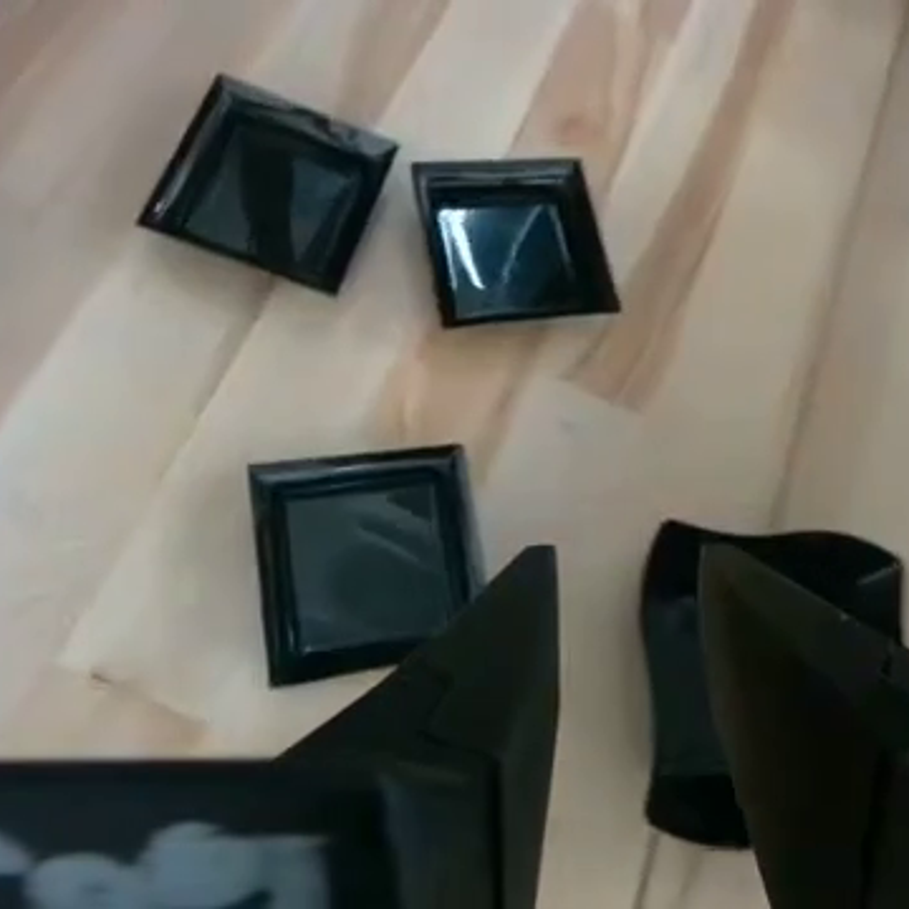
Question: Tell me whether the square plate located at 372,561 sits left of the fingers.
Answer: Yes.

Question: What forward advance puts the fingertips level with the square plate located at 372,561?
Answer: 11.8 centimeters.

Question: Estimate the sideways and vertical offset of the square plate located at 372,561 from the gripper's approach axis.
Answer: Left 6.8 centimeters / down 5.9 centimeters.

